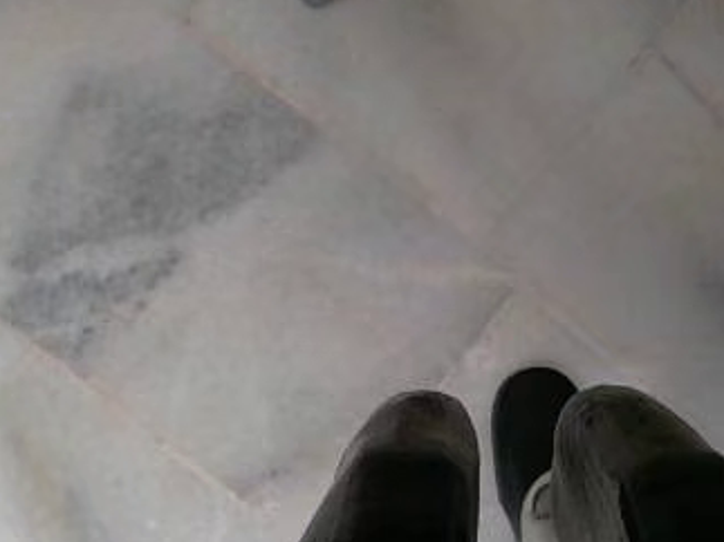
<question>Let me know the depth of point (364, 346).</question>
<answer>roughly 66.4 centimeters</answer>
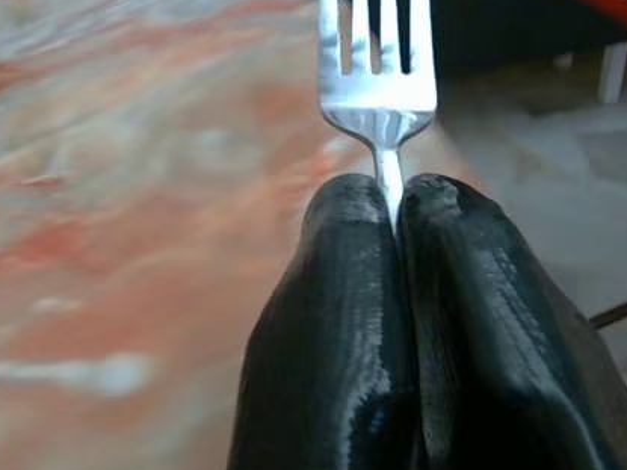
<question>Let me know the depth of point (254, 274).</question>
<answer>roughly 21.1 centimeters</answer>
